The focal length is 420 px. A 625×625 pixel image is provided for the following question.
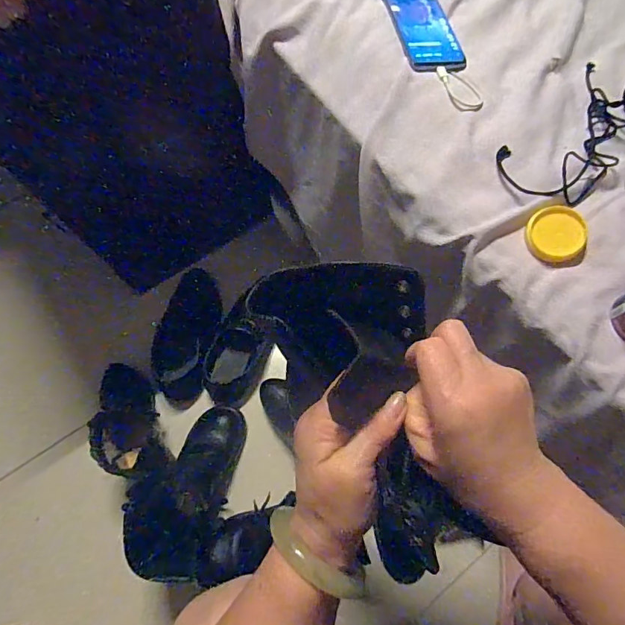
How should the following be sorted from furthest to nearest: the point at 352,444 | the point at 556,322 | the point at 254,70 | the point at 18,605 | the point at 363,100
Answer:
the point at 18,605 → the point at 254,70 → the point at 363,100 → the point at 556,322 → the point at 352,444

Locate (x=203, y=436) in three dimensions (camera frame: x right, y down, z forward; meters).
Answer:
(-0.193, 0.220, 0.790)

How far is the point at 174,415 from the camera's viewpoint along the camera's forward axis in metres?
0.849

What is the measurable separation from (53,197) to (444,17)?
672 millimetres

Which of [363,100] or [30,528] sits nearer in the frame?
[363,100]

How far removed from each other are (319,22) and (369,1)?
7.0cm

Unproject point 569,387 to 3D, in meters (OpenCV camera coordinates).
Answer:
(0.259, 0.075, 0.415)

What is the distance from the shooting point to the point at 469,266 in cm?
44.8

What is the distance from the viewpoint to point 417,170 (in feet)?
1.543

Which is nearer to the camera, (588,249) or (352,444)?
(352,444)

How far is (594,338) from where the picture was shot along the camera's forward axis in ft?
1.276

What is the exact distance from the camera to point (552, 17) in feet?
1.673

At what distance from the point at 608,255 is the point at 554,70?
250 millimetres

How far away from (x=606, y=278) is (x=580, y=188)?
0.319 feet

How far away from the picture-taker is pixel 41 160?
702 millimetres

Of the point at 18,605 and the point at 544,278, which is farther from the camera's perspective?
the point at 18,605

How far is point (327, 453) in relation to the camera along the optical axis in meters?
0.259

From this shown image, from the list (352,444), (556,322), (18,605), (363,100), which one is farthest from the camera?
(18,605)

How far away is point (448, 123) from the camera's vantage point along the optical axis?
46.8cm

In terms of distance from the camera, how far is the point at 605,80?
47.3 cm

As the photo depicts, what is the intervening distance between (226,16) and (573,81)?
1.546ft

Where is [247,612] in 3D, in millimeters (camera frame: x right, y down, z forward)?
(-40, 191, 285)

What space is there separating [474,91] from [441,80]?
41 mm
